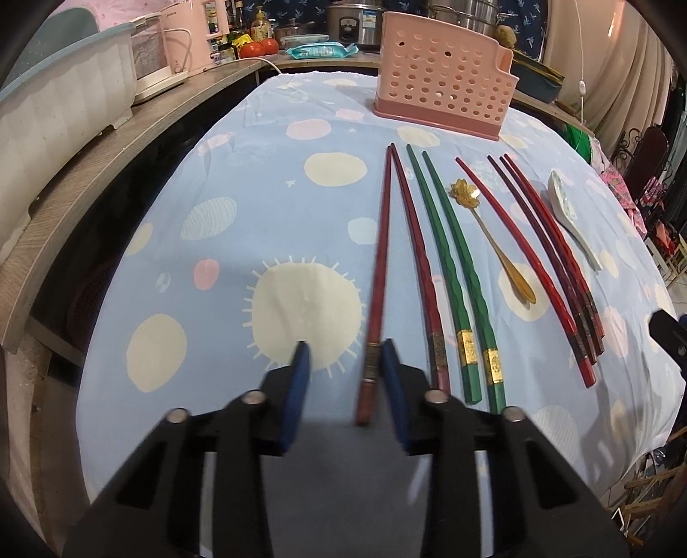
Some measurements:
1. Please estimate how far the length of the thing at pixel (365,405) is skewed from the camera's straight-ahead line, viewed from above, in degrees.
6 deg
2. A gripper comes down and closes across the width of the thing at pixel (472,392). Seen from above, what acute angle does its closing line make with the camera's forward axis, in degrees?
85 deg
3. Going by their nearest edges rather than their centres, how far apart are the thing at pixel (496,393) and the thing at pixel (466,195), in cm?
1.5 cm
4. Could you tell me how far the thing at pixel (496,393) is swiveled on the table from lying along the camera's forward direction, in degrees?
9 deg
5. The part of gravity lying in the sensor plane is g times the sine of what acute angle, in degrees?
33 deg
